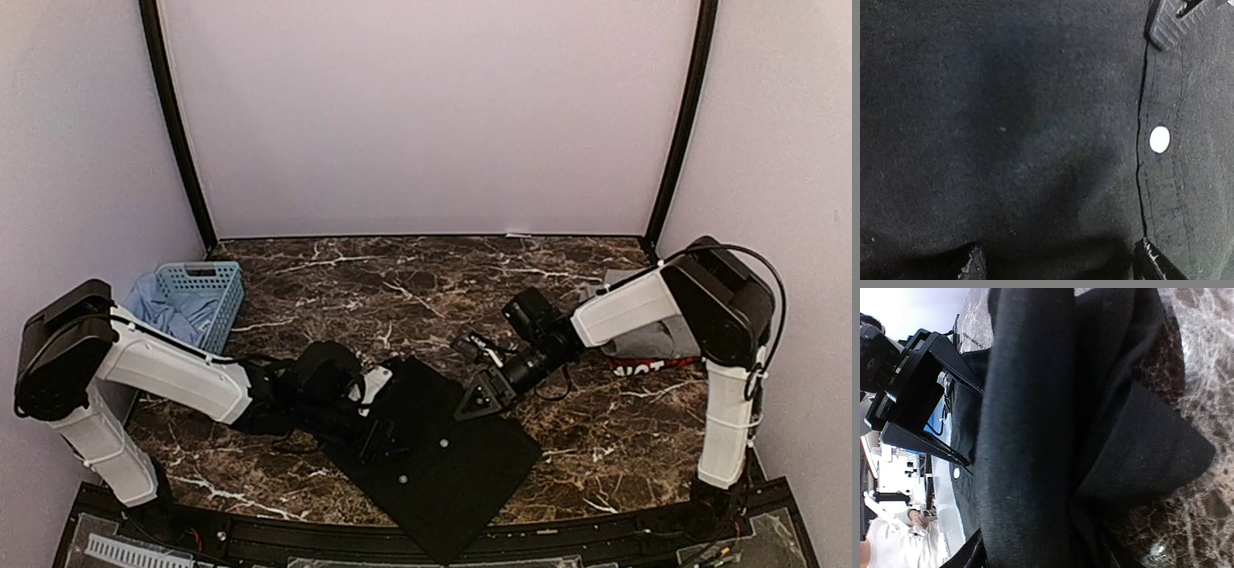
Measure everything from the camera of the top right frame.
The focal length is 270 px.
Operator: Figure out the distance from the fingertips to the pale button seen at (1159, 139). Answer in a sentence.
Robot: The pale button seen at (1159, 139) lies roughly 7.3 cm from the fingertips.
